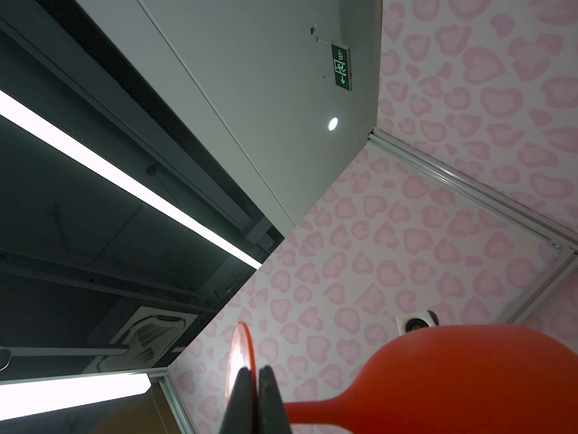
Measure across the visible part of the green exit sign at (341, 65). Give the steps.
Physical size ≈ 28.4 cm
Endpoints: (340, 46), (343, 87)
Size in the image = √((343 - 340)² + (87 - 46)²) = 41 px
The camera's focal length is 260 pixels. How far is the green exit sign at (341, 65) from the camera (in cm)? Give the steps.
Depth = focal length · physical size / size in the image = 260 · 28.4 / 41 = 180.1 cm
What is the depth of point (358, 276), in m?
0.767
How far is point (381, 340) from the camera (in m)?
0.695
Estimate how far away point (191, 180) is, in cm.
253.9
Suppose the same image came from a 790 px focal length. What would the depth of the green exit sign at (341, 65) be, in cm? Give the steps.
Depth = focal length · physical size / size in the image = 790 · 28.4 / 41 = 547.2 cm
